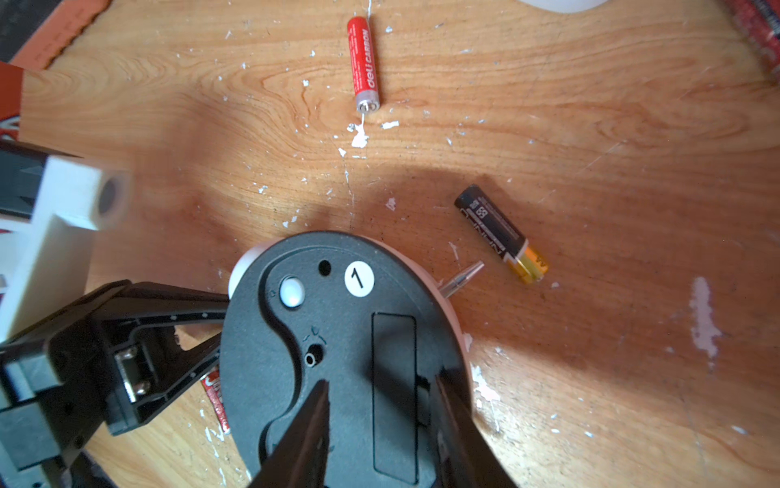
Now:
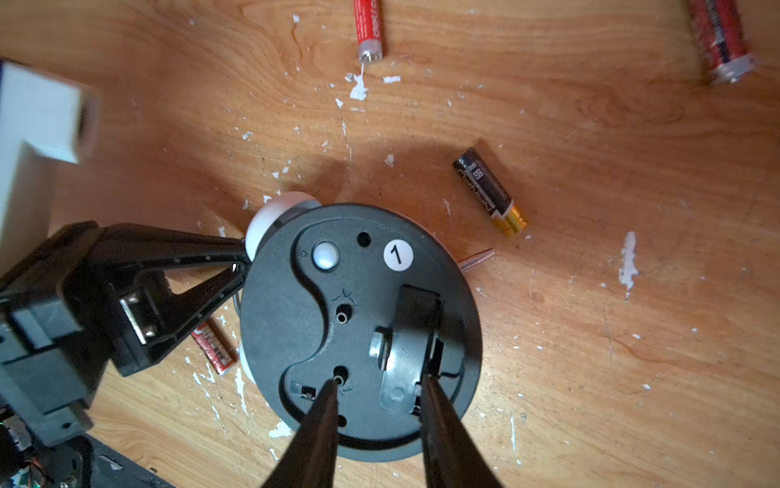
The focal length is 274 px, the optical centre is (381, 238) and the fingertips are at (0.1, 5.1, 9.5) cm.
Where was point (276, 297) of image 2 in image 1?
[248, 344]
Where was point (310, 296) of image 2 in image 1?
[278, 339]
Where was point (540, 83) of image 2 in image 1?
[548, 110]
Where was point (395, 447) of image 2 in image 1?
out of view
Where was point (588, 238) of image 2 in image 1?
[637, 285]
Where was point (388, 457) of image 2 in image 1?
out of view
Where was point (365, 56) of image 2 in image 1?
[361, 106]
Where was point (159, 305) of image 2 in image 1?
[157, 361]
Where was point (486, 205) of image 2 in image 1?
[495, 247]
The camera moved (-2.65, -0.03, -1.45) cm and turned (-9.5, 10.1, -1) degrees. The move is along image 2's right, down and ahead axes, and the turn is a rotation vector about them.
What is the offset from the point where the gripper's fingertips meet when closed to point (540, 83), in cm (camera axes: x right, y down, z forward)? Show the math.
Same point in image 1: (548, 110)
Lens distortion: small
With the camera's turn undone = (548, 110) rotated by (9.5, -10.1, 1) degrees = (502, 67)
Shift in x = 502 - 540 = -38 px
Pixels from centre = 502 - 381 = 121 px
Depth = (focal length * move right - pixels from centre * move ahead) / shift = (274 * (-2.65) - 121 * (-1.45)) / (-38) = (-726.1 - (-175.45)) / (-38) = -550.65 / (-38) = 14.5 cm
Right of the camera: about 8.5 cm
Down from the camera: about -7.6 cm
From the fingertips = (right, down, depth) - fingertips = (8.5, -7.6, 14.5) - (0.1, 5.1, 9.5) = (8.4, -12.7, 5.0) cm
If I closed now, would that point be between the fingertips? no
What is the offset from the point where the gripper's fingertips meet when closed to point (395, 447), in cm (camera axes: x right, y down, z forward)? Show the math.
Same point in image 1: out of view, so can't triangulate
Depth by eye: about 12.5 cm
Right of the camera: about 0.6 cm
Down from the camera: about 8.9 cm
From the fingertips = (right, down, depth) - fingertips = (0.6, 8.9, 12.5) - (0.1, 5.1, 9.5) = (0.5, 3.8, 3.0) cm
If I closed now, would that point be between the fingertips? no
